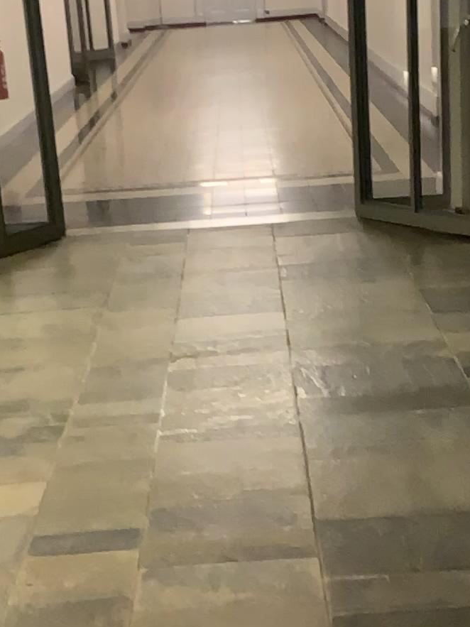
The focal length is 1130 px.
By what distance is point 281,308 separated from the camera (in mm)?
4725

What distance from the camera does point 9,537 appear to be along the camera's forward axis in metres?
3.09

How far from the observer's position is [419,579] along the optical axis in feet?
9.02

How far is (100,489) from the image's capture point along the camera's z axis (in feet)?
10.9

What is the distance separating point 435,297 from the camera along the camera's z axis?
4.73m

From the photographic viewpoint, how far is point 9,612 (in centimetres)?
275

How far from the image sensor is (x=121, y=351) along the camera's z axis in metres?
4.40

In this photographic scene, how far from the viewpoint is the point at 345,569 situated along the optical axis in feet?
9.25
